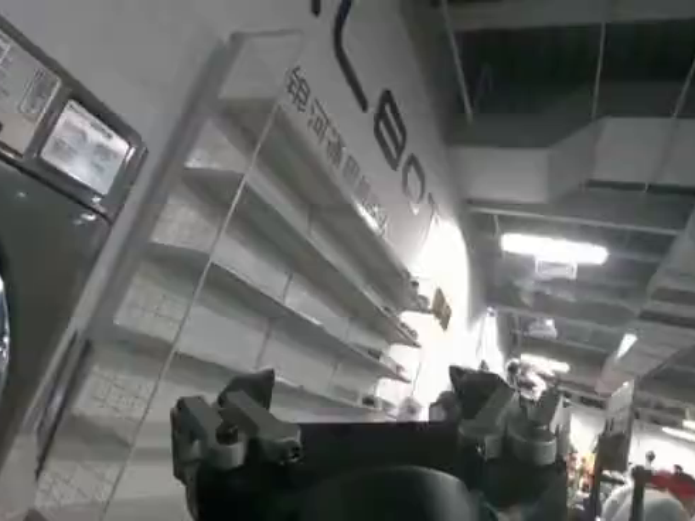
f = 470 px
[request] Distance from camera: which is greater, pixel (324, 111) or pixel (484, 119)?
[reply] Pixel (484, 119).
[request] Which one is more distant from the lens: pixel (269, 106) or pixel (566, 50)?
[reply] Pixel (566, 50).
[request] Check: pixel (190, 89) nearer than 1 metre to camera? Write 1 for yes and 0 for no.
[reply] 0
[request] how far past pixel (160, 189) is pixel (673, 166), depth-wise
Measure in metres.
[reply] 3.77 metres.
[request] Straight-line distance, pixel (269, 106) to pixel (160, 189), in metres?
[reply] 0.54 metres.
